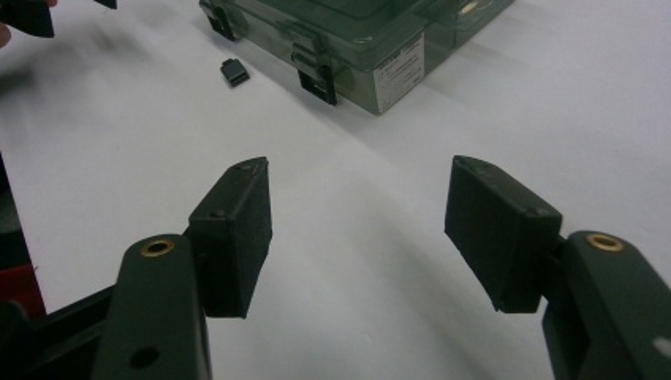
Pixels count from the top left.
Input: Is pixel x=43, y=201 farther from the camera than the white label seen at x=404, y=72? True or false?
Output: true
